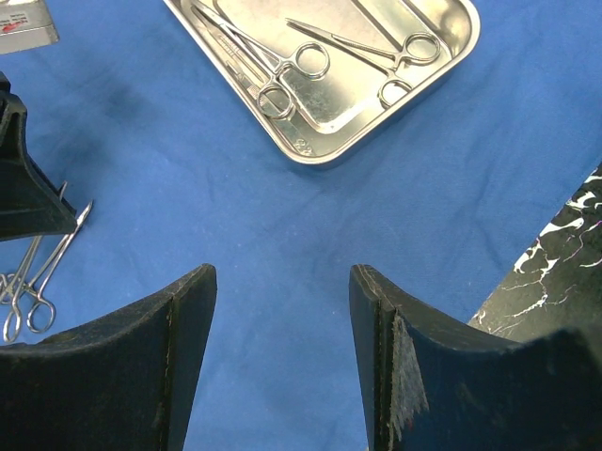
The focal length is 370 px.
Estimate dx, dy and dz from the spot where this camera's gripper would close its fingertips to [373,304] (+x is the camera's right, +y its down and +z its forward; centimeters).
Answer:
(2.8, 0.4, -4.8)

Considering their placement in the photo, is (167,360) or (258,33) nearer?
(167,360)

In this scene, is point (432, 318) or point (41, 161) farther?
point (41, 161)

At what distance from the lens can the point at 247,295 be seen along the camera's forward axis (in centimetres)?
28.6

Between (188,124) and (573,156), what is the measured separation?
29.4cm

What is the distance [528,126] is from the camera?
26.3 cm

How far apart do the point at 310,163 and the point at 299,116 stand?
0.069 metres

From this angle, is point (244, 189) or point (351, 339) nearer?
point (351, 339)

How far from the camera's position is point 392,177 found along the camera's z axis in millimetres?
278

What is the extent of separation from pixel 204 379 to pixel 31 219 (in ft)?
0.572

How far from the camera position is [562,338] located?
3.6 centimetres

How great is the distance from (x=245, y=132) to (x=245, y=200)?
58mm

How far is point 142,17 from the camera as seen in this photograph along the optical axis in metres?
0.336

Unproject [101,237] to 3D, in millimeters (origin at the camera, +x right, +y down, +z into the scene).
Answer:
(-173, 7, 316)

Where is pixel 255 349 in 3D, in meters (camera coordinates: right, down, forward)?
(-0.035, 0.091, 0.280)

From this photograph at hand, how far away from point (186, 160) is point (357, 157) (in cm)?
14.2

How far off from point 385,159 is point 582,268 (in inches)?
6.14

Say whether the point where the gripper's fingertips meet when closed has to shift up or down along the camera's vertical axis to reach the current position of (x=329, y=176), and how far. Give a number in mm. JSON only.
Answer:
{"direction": "up", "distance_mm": 58}

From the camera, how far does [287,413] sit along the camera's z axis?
269 mm

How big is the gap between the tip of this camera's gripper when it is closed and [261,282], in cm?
14.0

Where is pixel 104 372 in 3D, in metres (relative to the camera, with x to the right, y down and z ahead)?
(-0.034, 0.025, 0.063)

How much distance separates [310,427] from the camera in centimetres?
26.5

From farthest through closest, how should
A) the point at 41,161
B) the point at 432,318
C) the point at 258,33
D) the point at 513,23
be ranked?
the point at 41,161 > the point at 258,33 > the point at 513,23 > the point at 432,318

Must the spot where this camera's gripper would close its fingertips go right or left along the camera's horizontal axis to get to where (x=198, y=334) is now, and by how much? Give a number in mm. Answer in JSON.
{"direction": "left", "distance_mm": 26}

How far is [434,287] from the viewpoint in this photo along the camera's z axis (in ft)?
0.858

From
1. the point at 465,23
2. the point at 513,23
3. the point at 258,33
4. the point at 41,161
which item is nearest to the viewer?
the point at 465,23

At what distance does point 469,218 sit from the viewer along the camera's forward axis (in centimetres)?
26.3
